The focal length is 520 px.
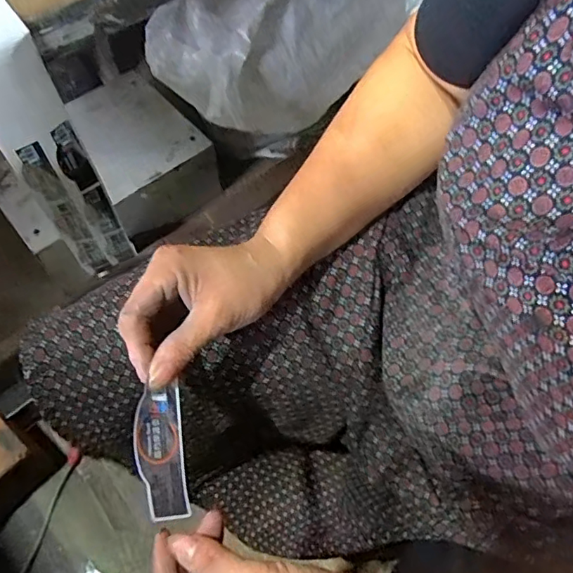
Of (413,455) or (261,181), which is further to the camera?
(261,181)

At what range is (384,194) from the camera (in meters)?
0.394

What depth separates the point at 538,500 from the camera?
333mm

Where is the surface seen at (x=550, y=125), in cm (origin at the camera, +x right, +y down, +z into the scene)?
(11.8, -7.2, 23.9)

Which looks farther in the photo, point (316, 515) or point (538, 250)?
point (316, 515)

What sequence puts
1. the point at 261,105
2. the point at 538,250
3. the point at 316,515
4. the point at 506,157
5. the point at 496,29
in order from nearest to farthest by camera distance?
the point at 538,250 < the point at 506,157 < the point at 496,29 < the point at 316,515 < the point at 261,105

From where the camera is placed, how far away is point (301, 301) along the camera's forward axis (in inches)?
15.46

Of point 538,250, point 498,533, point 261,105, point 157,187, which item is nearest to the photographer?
point 538,250

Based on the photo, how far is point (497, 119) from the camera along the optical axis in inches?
10.20

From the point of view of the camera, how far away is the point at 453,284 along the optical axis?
37.0cm

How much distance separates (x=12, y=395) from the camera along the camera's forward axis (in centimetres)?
75.3

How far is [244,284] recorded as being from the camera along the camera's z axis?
0.332 meters

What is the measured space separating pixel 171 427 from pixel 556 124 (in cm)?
25.8

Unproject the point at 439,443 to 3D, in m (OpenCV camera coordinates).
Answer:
(0.101, 0.104, 0.354)

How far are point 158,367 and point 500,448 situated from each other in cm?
21.7

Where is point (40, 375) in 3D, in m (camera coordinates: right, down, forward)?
(-0.183, 0.066, 0.379)

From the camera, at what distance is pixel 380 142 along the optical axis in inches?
14.98

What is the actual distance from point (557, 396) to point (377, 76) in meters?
0.262

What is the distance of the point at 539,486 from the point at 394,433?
12.0cm

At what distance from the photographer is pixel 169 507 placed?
0.291 m

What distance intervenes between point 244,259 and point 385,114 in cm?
15.1

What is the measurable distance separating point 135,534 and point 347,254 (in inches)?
21.75

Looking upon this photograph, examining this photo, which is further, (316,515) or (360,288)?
(316,515)
